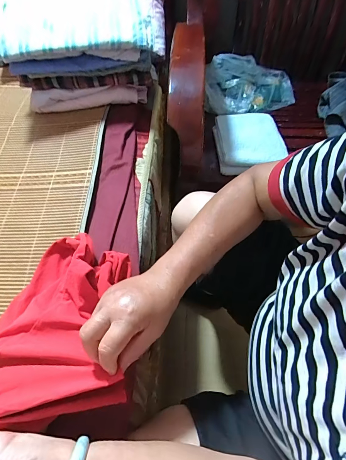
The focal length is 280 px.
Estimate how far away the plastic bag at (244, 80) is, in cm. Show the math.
Edge pixels: (204, 86), (292, 86)
Real size ≈ 25.7 cm
Size in the image = 292 − 204 = 88 px
Distance from the camera = focal length × real size / size in the image = 280 × 25.7 / 88 = 81.8 cm
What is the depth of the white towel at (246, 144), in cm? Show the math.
Edge pixels: (215, 145), (286, 145)
Real size ≈ 18.1 cm
Size in the image = 286 − 215 = 71 px
Distance from the camera = focal length × real size / size in the image = 280 × 18.1 / 71 = 71.4 cm
